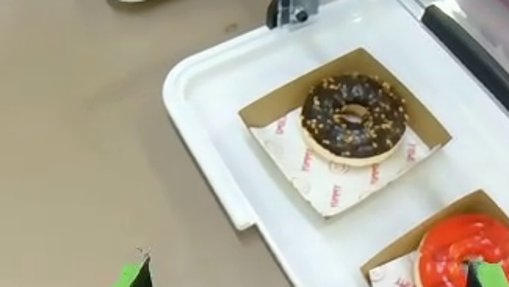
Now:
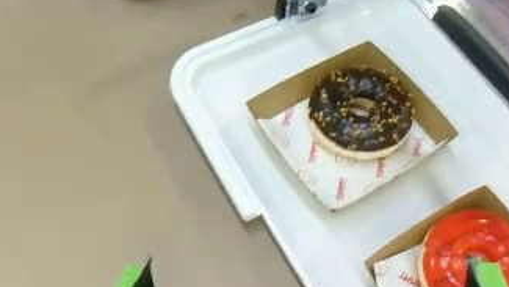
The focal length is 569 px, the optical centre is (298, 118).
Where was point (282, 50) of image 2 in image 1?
[274, 59]
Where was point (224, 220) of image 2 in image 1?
[218, 230]
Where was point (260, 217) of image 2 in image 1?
[254, 226]
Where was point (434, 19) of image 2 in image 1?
[423, 21]
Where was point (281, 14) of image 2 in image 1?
[272, 23]
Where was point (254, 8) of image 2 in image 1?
[246, 18]
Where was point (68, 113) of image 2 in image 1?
[61, 126]
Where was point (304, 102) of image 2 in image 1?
[297, 110]
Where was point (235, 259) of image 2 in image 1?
[230, 269]
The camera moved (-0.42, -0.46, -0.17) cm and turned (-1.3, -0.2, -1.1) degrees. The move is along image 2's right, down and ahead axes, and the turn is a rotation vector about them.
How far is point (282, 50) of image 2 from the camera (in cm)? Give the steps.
In image 1: (274, 59)
Lens distortion: small
Corrected for the turn = (274, 59) rotated by (1.3, 0.2, 1.1) degrees = (277, 45)
Shift in x = 277 − 282 = -5 px, too small to triangulate
Estimated depth ≈ 55.2 cm
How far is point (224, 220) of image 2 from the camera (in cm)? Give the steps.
In image 1: (218, 230)
Lens distortion: small
Corrected for the turn = (218, 230) rotated by (1.3, 0.2, 1.1) degrees = (218, 215)
Shift in x = 218 − 224 = -6 px, too small to triangulate
Estimated depth ≈ 46.6 cm
